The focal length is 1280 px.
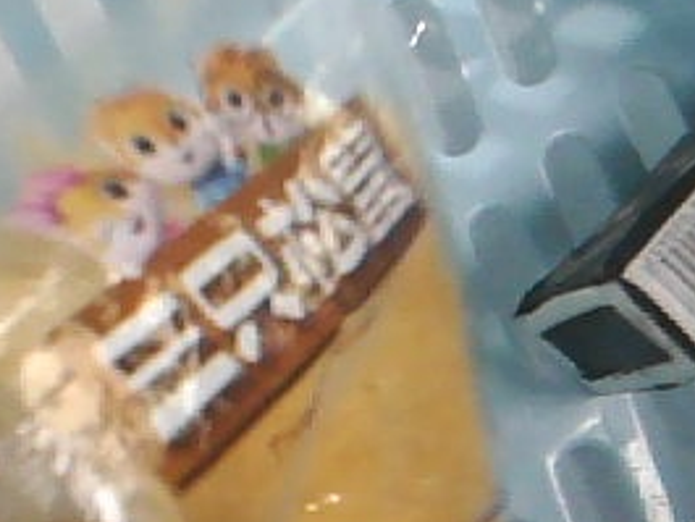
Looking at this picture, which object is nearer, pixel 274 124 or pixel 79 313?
pixel 79 313

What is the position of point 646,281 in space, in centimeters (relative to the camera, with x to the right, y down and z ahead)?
(4.8, 0.4, 21.6)

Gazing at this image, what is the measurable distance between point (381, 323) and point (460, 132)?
0.119m

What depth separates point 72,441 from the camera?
0.136m

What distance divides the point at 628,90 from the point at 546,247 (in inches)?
1.51

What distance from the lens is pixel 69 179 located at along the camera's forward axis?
5.97 inches

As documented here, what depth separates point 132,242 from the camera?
149 mm

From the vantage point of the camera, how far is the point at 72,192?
151mm

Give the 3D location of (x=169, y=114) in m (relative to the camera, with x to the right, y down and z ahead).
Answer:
(-0.022, -0.018, 0.160)

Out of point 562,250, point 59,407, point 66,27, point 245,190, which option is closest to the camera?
point 59,407

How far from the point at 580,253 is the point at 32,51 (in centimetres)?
10.8

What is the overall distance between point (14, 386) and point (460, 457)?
0.215ft

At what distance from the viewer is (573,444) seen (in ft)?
0.873

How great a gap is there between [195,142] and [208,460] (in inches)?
1.58

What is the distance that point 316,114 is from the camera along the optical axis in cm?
16.8

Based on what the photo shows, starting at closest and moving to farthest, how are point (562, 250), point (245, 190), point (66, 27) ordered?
1. point (245, 190)
2. point (66, 27)
3. point (562, 250)

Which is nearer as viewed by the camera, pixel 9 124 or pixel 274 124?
pixel 274 124

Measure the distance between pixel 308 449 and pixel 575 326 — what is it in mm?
96

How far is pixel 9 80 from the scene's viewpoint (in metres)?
0.227

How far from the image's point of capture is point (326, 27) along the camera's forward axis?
0.284m

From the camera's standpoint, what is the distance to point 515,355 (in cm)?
26.8

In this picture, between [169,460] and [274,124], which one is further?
[274,124]

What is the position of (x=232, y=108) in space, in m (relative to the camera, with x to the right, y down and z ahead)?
(-0.015, -0.019, 0.164)
